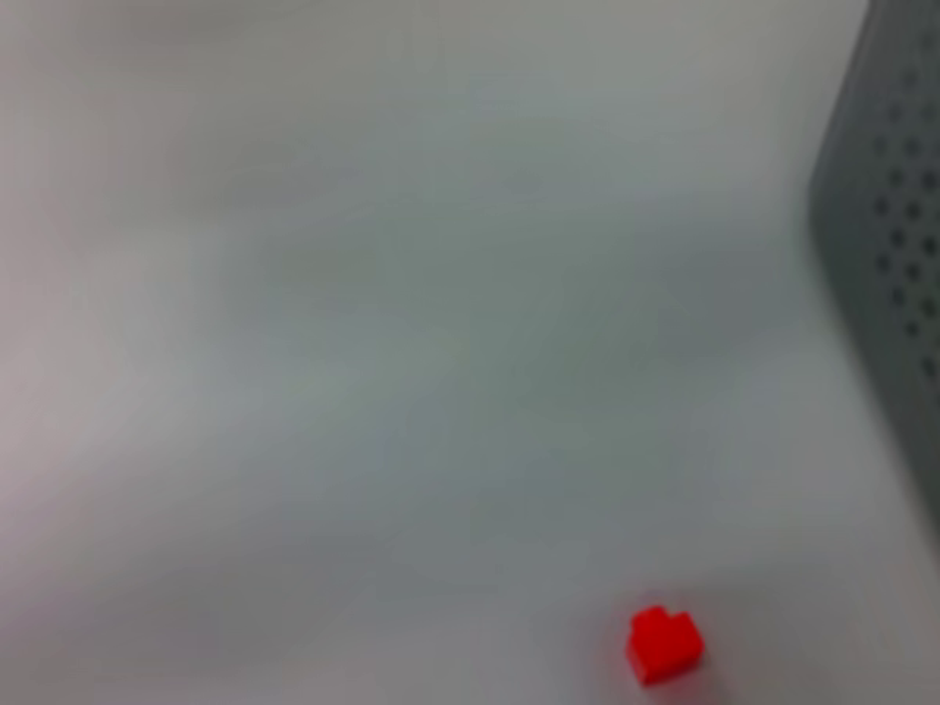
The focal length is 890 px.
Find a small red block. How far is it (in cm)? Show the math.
Location: (664, 645)
Edge pixels: (628, 659), (693, 626)
Size in pixels = sqrt((693 - 628)**2 + (659 - 626)**2) = 73 px
Actual size ~ 1.8 cm
Depth = focal length * actual size / size in pixels = 890 * 1.8 / 73 = 21.9 cm
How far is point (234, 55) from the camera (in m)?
0.334
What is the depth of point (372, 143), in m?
0.309
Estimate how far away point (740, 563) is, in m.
0.232
